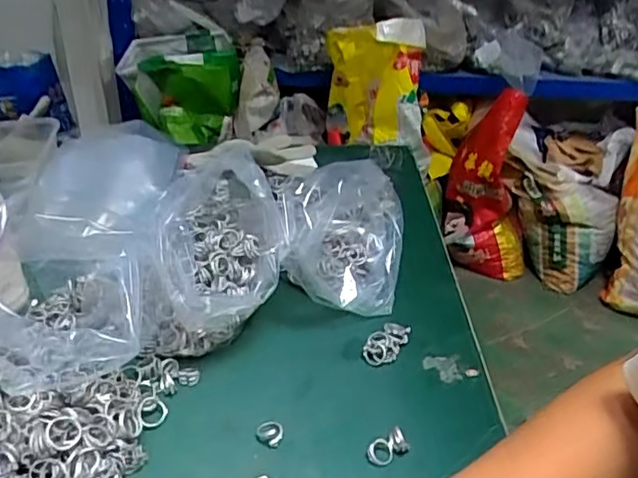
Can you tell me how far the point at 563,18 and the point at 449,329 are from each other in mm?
1644

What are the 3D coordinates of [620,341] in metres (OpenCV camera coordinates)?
(0.870, 0.297, 1.699)

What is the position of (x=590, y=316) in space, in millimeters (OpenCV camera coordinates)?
(823, 234, 1786)

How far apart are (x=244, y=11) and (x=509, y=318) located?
128.2cm

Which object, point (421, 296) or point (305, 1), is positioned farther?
point (305, 1)

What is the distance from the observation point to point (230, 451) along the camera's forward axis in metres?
0.432

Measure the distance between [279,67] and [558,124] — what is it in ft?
3.346

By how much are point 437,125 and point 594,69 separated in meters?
0.525

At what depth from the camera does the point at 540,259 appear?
1.932 m

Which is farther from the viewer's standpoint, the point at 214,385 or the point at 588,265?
the point at 588,265

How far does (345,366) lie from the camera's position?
0.517 m

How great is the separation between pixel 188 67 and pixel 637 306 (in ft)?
5.113

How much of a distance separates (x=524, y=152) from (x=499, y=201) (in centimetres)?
38.3

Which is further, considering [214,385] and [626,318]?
[626,318]

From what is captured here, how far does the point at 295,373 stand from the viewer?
1.669ft

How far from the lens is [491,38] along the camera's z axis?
1.902m

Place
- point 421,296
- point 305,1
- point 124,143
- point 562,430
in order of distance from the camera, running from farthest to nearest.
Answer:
point 305,1
point 124,143
point 421,296
point 562,430

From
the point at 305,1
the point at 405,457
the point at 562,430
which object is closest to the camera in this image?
the point at 562,430

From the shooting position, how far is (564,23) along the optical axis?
6.110 feet

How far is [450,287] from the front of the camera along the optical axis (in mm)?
624

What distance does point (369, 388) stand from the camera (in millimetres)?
493

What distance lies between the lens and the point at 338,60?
5.458 ft

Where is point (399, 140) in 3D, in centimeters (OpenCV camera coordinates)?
(23.5, -28.9, 173.2)
